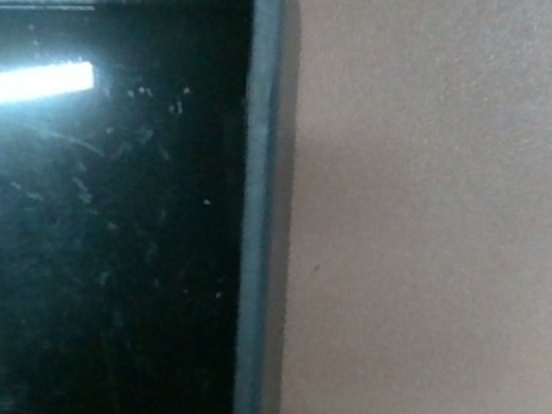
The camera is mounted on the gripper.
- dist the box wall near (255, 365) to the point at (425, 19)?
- 4.9 inches.
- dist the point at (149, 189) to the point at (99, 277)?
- 1.2 inches.
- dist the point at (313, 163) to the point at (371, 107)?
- 0.8 inches.
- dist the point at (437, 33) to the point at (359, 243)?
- 2.3 inches.
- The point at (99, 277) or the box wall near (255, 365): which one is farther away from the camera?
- The point at (99, 277).
